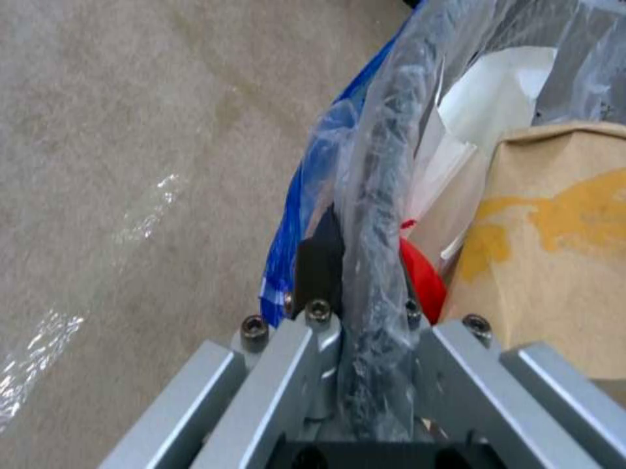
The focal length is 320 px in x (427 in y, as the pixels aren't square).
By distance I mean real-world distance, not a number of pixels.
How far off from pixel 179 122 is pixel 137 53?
138 mm

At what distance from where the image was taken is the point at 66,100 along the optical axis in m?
0.509

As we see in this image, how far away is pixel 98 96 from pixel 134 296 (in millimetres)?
279

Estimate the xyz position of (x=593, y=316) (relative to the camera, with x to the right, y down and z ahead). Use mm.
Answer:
(86, 19, 97)

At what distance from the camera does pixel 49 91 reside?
0.503 metres

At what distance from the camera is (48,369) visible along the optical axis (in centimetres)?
37.8

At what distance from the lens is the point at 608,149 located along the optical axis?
0.356ft

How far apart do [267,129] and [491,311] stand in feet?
1.958

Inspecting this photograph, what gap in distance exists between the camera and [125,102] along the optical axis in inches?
21.59

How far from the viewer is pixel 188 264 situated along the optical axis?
0.490m

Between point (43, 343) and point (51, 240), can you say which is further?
point (51, 240)

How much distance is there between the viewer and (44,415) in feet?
1.191

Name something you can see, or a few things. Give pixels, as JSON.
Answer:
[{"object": "bag liner", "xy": [306, 175]}]

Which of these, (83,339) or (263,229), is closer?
(83,339)

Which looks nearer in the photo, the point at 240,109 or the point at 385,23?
the point at 240,109

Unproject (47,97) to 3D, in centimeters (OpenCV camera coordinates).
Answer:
(-41.9, -16.2, 49.9)

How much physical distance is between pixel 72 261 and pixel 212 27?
0.471 metres

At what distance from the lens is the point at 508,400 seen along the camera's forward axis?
0.063 m
